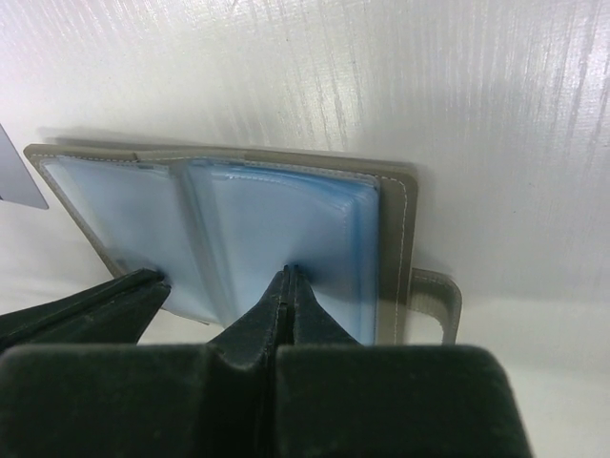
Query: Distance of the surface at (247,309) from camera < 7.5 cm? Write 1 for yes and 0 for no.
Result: 0
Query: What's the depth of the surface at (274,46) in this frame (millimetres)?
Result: 104 mm
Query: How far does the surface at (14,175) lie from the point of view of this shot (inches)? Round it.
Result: 7 in
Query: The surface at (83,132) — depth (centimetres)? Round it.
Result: 15 cm
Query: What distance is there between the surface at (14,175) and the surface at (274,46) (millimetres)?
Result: 166 mm
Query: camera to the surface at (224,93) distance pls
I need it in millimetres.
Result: 118 mm
